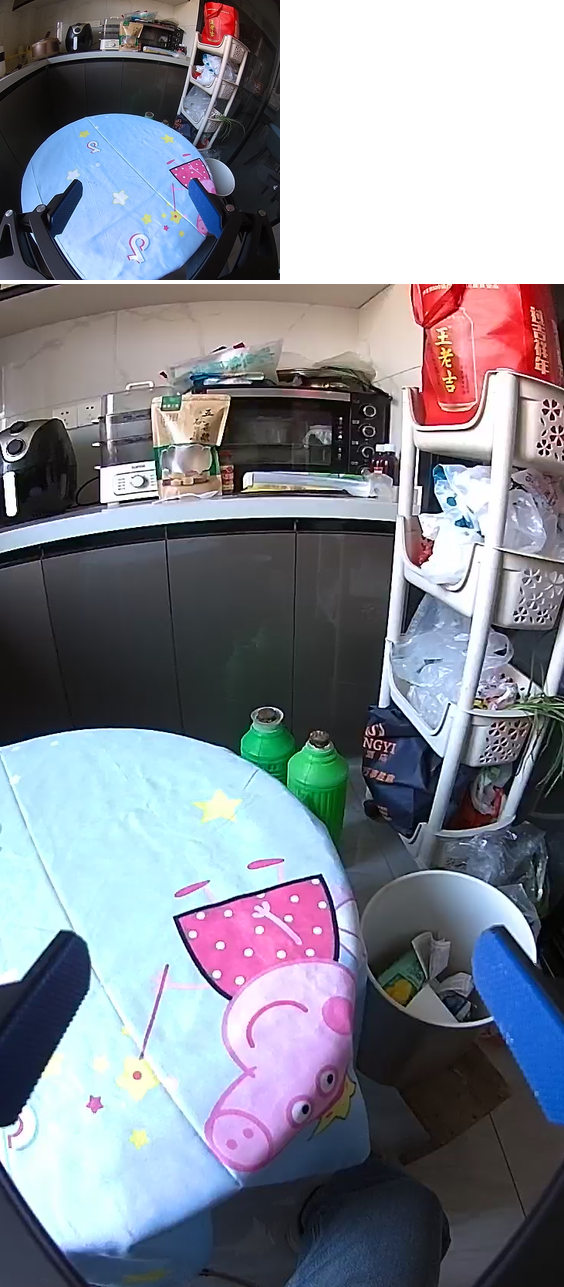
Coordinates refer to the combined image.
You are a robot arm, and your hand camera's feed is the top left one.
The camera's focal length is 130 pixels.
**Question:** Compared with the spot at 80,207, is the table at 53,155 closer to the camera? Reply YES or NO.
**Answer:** NO

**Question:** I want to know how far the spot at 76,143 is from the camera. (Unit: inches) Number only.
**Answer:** 15.6

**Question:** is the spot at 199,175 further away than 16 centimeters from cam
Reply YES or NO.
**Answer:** YES

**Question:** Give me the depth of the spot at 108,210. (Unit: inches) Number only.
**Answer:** 10.0

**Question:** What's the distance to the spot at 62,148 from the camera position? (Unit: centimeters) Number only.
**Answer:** 37.2

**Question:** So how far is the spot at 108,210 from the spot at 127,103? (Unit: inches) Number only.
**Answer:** 41.1

